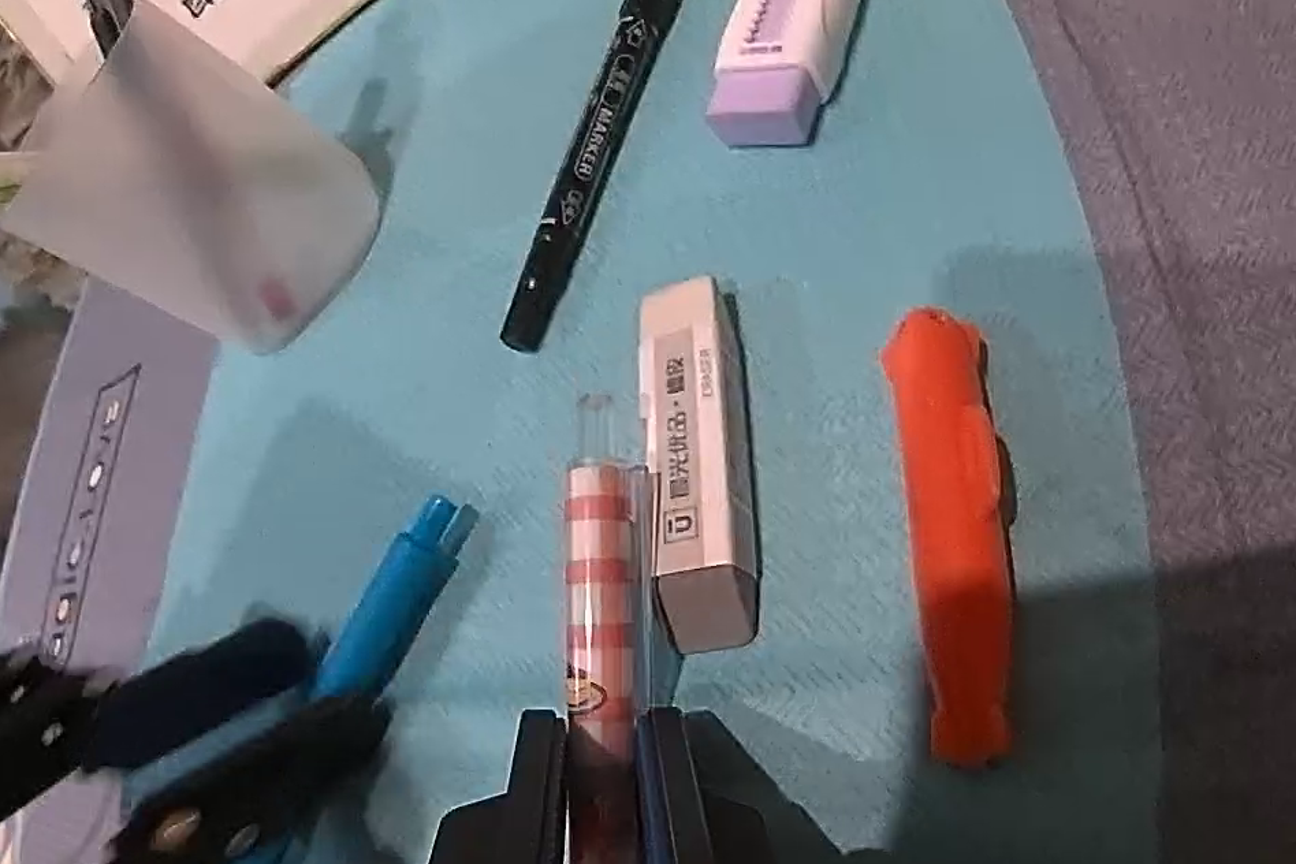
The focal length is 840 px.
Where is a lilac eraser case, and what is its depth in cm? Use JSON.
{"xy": [794, 21], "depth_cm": 14.7}
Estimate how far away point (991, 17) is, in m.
0.138
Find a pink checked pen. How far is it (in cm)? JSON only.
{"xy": [603, 622], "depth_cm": 12.5}
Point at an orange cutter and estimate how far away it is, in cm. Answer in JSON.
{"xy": [959, 540], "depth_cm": 10.6}
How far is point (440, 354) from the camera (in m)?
0.194
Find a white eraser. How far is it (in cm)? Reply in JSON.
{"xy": [699, 472], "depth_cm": 13.3}
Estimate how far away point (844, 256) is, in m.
0.142
